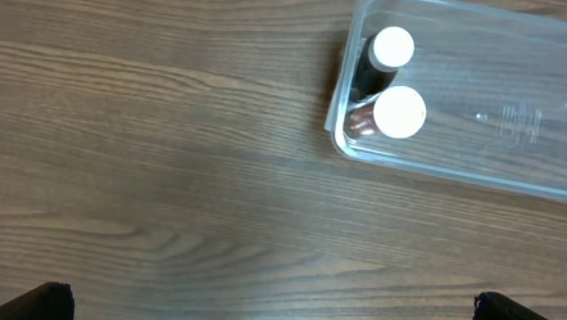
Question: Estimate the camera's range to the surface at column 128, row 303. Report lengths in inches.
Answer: Approximately 16.2 in.

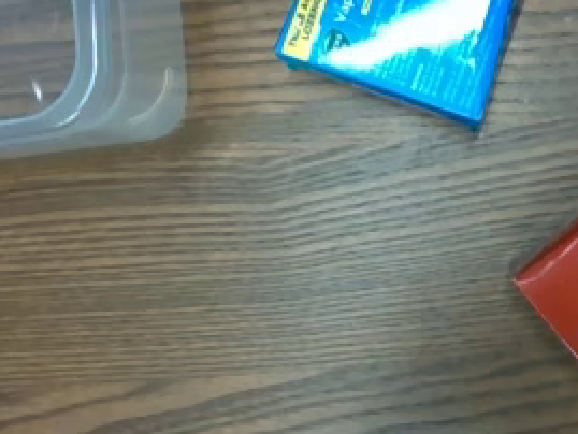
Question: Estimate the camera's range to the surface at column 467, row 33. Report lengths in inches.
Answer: Approximately 9.7 in.

